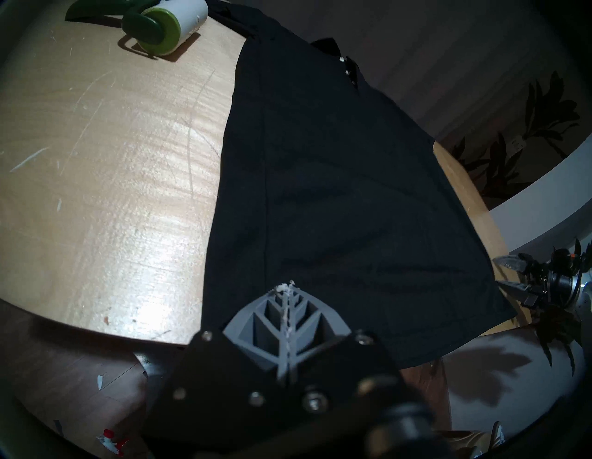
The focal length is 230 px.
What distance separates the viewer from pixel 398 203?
0.857 feet

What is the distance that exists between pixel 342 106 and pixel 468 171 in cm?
135.1

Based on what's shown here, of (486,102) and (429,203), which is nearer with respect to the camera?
(429,203)

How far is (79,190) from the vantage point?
0.10 meters

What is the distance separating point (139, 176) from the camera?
117mm

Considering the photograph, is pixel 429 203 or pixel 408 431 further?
pixel 429 203

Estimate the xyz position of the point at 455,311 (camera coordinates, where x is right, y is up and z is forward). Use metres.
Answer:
(0.176, -0.090, 0.220)

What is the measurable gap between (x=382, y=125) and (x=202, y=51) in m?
0.31

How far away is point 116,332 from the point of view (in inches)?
3.11

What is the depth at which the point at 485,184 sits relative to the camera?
118.4cm

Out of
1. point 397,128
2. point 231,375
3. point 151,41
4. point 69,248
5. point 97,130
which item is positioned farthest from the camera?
point 397,128

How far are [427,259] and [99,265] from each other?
0.28 m

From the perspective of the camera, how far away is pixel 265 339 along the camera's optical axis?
85 millimetres

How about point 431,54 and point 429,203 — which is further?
point 431,54

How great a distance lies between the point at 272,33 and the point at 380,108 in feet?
0.84

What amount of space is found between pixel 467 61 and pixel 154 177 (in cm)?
149.2

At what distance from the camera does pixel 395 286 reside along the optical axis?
7.27 inches

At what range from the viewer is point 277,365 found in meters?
0.07

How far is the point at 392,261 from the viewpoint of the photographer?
0.657 feet

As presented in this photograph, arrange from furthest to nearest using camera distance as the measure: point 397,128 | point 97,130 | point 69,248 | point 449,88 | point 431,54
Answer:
point 449,88 > point 431,54 > point 397,128 > point 97,130 > point 69,248

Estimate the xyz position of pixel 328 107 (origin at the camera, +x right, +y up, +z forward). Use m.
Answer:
(0.050, 0.165, 0.296)

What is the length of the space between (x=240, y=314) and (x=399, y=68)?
53.80 inches

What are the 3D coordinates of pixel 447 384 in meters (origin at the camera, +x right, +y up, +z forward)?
(0.991, -1.000, 1.213)
